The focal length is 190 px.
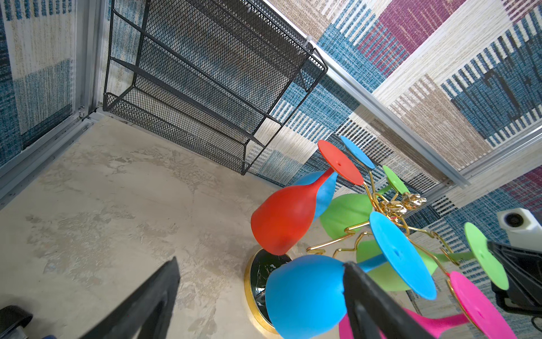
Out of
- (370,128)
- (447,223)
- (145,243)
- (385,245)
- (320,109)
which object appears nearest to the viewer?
(385,245)

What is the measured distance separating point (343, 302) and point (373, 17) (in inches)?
20.18

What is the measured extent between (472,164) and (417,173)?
0.602ft

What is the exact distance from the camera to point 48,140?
1.262 feet

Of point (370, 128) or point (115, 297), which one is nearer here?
point (115, 297)

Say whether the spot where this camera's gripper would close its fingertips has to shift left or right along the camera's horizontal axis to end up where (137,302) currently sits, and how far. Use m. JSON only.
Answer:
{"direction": "left", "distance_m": 0.043}

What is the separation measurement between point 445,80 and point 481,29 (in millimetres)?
107

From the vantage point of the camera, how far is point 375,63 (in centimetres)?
47.7

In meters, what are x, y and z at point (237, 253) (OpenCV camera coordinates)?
(-0.053, 0.191, 0.432)

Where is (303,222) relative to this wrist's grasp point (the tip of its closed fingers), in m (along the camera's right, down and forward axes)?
(0.059, 0.024, 0.164)

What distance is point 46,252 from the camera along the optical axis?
0.270 m

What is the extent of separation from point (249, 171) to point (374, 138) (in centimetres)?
43.5

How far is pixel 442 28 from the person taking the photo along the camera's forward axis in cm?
43.1

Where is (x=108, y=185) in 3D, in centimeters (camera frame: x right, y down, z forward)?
(-29.7, 4.0, 37.1)

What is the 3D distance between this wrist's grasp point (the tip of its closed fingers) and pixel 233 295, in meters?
0.339

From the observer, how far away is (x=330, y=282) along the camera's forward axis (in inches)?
8.15

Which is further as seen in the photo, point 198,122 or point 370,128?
point 370,128

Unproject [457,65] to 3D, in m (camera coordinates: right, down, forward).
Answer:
(0.504, -0.235, 0.484)

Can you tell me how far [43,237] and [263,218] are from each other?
12.75 inches

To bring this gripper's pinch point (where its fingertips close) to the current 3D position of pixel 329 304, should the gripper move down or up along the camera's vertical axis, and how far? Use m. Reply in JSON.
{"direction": "down", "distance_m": 0.089}

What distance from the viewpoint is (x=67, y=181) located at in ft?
1.110

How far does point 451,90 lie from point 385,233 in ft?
1.947

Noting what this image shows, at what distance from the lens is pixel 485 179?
0.691m

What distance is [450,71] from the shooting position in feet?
1.618

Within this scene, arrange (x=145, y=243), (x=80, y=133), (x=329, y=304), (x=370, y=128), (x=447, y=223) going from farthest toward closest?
(x=447, y=223) > (x=370, y=128) > (x=80, y=133) > (x=145, y=243) > (x=329, y=304)

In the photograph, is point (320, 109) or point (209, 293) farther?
point (320, 109)

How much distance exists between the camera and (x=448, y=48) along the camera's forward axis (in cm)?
45.8
